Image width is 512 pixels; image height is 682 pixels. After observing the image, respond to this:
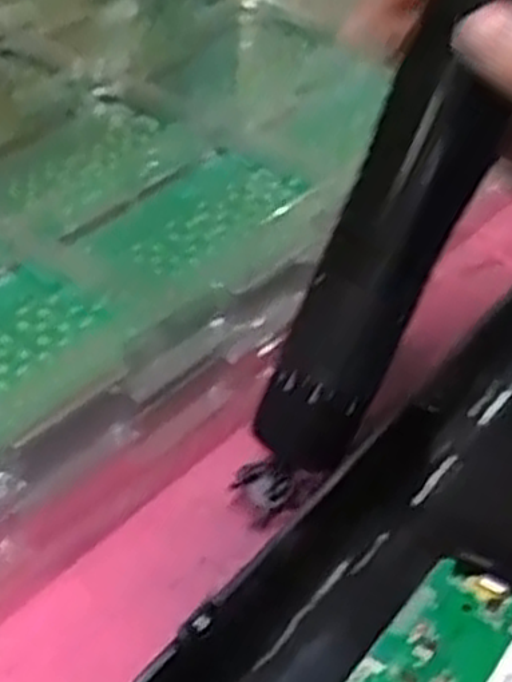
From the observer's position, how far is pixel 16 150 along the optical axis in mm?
460

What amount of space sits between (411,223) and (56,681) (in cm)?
17.5

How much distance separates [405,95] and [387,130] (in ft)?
0.041

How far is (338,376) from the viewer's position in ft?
1.119

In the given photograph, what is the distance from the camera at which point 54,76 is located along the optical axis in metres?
0.505

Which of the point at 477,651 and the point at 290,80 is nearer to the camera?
the point at 477,651

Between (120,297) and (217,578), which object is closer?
(217,578)

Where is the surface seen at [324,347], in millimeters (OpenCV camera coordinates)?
(22, 2, 341)

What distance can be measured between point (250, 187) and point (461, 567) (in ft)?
0.619

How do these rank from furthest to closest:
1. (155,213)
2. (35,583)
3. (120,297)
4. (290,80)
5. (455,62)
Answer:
(290,80) > (155,213) > (120,297) > (35,583) > (455,62)

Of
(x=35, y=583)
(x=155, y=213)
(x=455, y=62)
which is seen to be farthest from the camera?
(x=155, y=213)

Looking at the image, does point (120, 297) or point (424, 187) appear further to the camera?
point (120, 297)

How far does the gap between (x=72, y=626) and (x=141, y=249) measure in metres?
0.156

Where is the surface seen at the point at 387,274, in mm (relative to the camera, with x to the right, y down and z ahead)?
(41, -20, 331)

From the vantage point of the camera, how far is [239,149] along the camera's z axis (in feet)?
1.519

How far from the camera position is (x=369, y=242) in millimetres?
334

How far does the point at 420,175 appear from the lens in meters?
0.317

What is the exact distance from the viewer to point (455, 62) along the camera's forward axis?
0.294m

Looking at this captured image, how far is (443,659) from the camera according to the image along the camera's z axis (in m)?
0.314

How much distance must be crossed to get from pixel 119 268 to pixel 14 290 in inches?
1.67

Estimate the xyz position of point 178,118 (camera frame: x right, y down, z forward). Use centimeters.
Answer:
(-3.5, -10.0, 48.0)

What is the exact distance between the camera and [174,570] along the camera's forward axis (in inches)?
13.64

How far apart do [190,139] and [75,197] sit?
65mm
